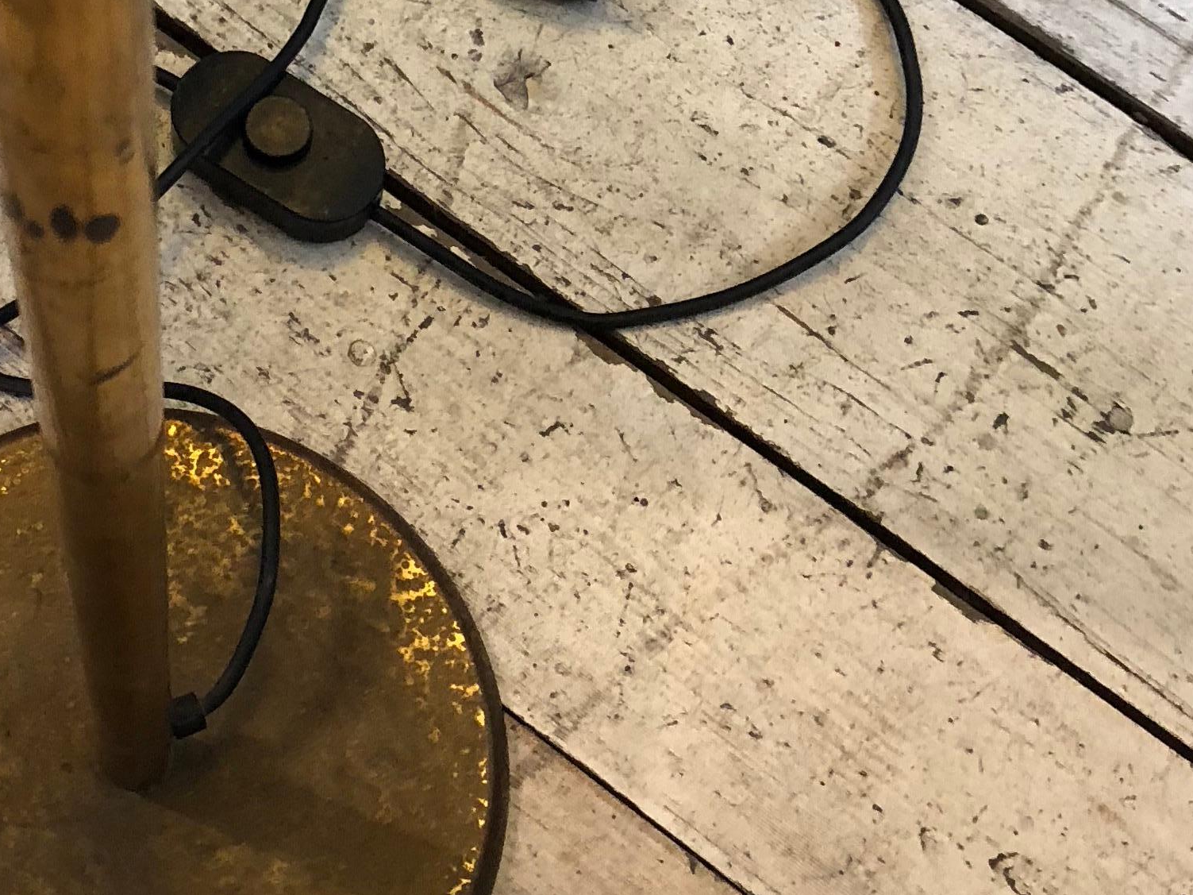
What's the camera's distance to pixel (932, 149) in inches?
47.3 inches.

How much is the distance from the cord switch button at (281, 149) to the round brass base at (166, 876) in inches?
10.3 inches.

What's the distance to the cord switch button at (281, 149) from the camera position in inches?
46.5 inches.

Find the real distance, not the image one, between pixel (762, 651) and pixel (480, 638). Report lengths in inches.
3.8 inches.

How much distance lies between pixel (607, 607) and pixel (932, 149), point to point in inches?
8.3 inches.

